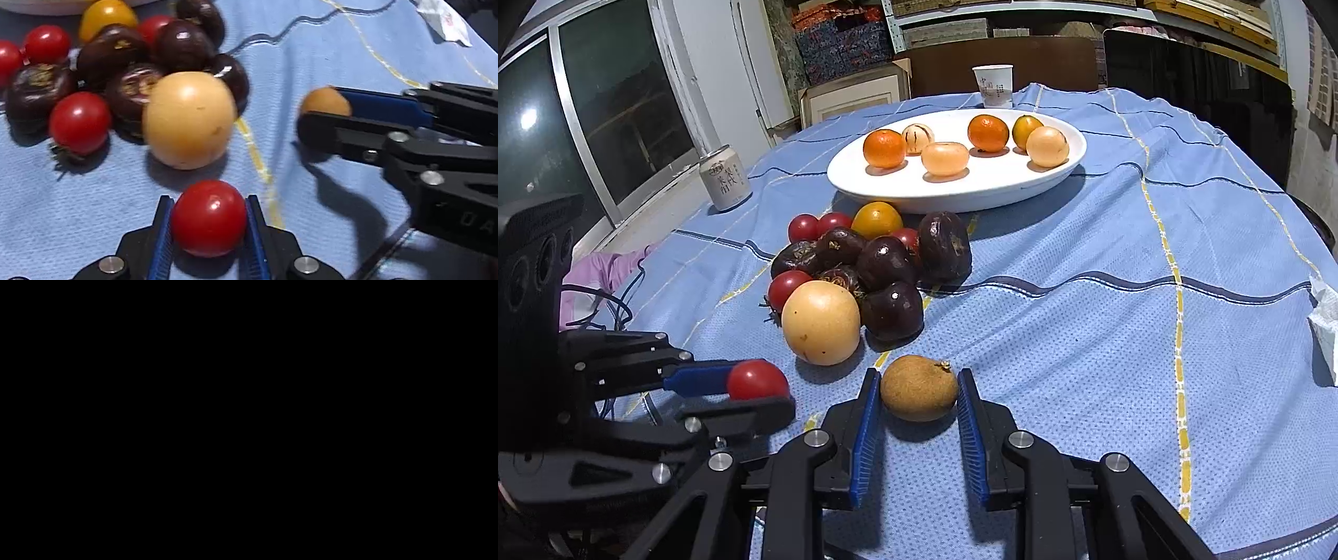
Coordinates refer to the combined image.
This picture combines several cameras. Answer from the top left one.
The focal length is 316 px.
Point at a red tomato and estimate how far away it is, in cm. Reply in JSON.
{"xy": [210, 219], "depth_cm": 10.3}
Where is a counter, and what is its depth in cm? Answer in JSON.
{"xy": [314, 6], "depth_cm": 26.4}
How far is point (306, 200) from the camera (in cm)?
14.2
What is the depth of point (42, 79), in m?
0.15
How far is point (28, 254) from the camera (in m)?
0.11
